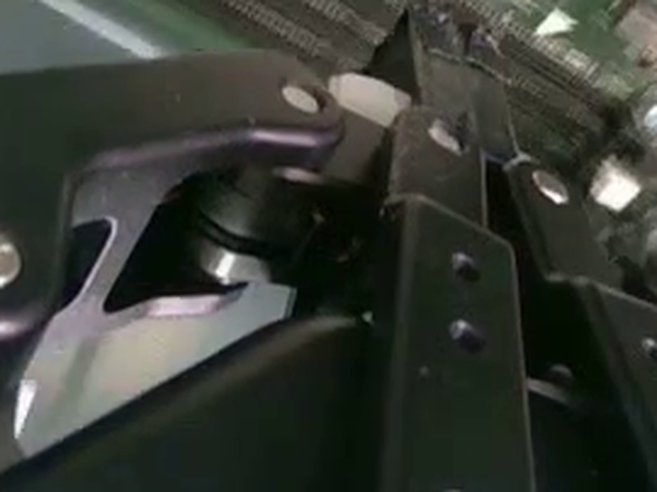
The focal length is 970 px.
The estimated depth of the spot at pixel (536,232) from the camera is 113 mm.
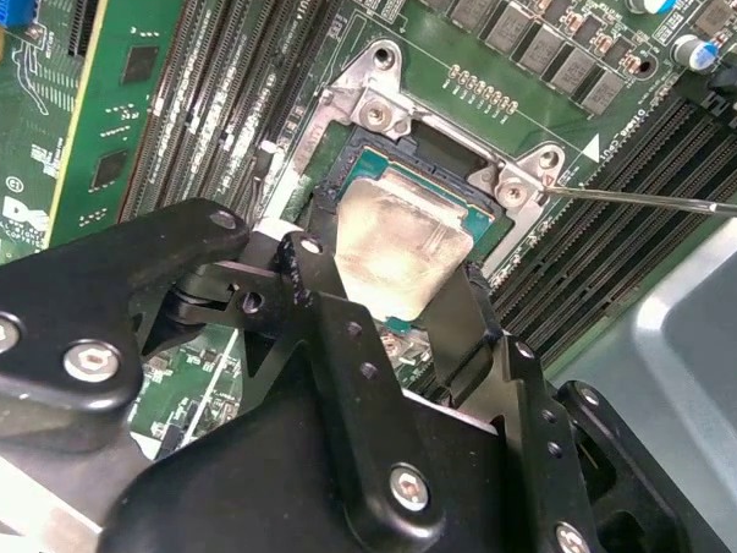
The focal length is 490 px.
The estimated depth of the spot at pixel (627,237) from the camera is 156 mm.
